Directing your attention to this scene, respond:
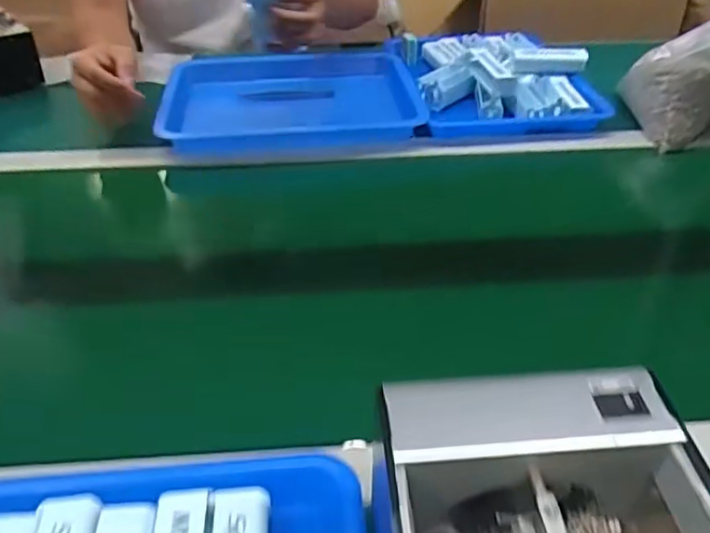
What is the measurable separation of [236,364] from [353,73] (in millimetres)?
561

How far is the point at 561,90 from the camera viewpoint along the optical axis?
84.0 centimetres

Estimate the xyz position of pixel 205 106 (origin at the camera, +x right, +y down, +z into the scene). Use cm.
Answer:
(-19.6, -21.0, 82.0)

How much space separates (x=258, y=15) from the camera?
2.363 feet

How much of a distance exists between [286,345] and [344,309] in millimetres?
127

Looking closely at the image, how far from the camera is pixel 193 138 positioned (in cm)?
75.8

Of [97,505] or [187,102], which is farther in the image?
[187,102]

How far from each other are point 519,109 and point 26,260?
848mm

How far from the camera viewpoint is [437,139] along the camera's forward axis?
2.571ft

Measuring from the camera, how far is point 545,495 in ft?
0.83

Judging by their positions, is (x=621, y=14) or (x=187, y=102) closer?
(x=187, y=102)

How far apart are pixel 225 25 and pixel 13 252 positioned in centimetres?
52.3

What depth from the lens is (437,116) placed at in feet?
2.70

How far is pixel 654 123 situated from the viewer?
0.77 m

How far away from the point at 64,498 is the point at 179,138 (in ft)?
1.59

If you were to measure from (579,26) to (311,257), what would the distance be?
0.66 metres

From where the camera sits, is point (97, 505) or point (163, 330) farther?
point (163, 330)

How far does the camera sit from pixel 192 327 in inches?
44.16

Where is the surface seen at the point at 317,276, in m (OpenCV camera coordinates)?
(-0.071, 0.018, 1.181)

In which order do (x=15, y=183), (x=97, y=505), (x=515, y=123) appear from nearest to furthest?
(x=97, y=505)
(x=515, y=123)
(x=15, y=183)

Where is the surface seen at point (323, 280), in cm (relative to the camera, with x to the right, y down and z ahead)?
(-5.9, 2.7, 118.4)

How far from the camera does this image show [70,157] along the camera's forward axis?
71.1 centimetres

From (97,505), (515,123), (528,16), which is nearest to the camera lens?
(97,505)
